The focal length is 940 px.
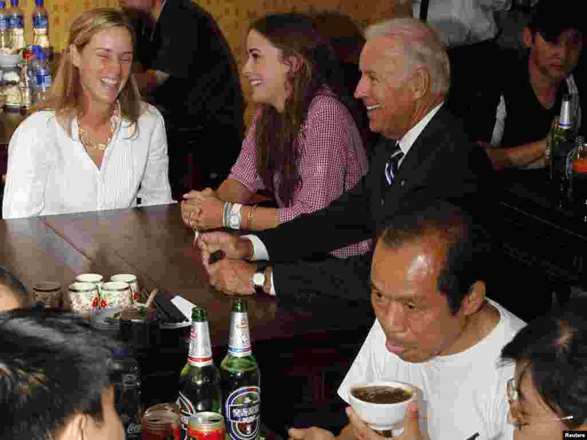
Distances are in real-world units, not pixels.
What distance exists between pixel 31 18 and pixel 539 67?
311 cm

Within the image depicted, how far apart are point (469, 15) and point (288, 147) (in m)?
2.13

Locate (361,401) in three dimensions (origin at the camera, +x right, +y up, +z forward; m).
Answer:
(0.13, -0.34, 1.76)

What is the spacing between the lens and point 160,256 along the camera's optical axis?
9.66 feet

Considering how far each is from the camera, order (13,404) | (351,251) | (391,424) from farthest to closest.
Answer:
(351,251) → (391,424) → (13,404)

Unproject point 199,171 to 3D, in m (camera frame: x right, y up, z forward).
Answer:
(-0.51, 0.27, 5.17)

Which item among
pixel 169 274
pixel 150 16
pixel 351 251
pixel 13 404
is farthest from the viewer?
pixel 150 16

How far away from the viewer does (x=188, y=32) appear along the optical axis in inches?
214

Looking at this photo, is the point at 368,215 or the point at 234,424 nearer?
the point at 234,424

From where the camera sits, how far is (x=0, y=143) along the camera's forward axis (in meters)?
4.35

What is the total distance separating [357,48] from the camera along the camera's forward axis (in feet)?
22.0

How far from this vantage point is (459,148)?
2678 millimetres

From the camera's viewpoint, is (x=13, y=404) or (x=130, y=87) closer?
(x=13, y=404)

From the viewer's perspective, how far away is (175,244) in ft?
10.1

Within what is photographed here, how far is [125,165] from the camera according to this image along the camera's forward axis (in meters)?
3.69

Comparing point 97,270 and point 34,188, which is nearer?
point 97,270

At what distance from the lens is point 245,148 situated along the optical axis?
374cm

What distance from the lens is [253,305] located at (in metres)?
2.56

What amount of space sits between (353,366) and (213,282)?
0.61 metres

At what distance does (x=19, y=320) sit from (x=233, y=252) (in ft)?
5.34

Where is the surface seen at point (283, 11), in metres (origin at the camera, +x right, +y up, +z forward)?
(-0.07, 1.47, 6.61)

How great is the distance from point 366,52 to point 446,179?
0.52 m

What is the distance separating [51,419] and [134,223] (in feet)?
7.19
